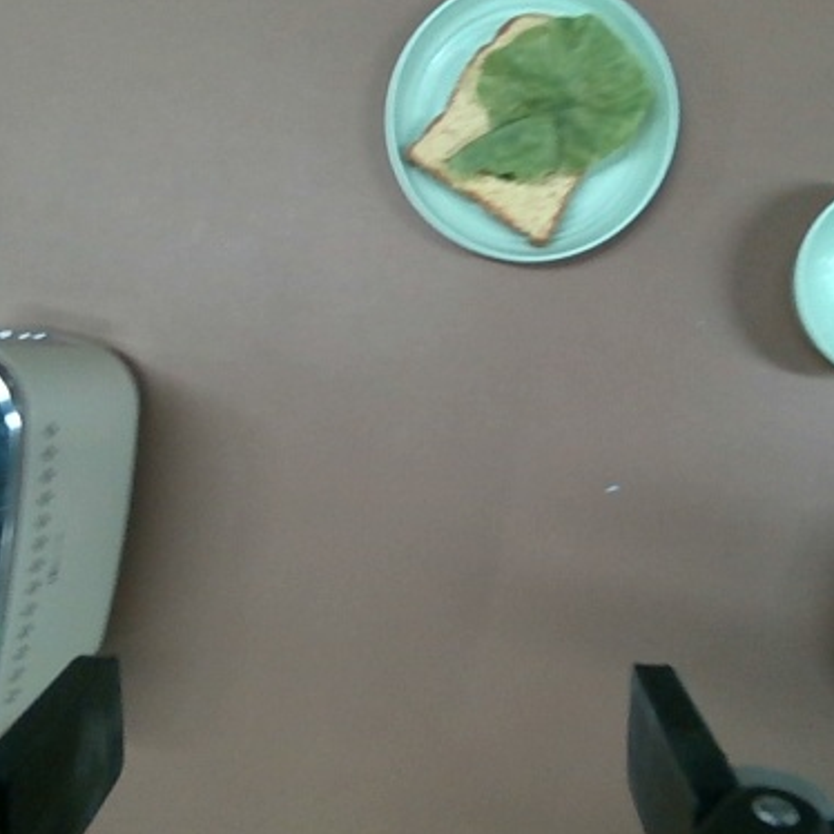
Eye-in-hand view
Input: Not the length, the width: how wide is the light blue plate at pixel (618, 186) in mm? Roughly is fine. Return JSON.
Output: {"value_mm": 202}
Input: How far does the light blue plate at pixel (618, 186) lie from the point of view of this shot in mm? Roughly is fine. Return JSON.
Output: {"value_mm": 605}
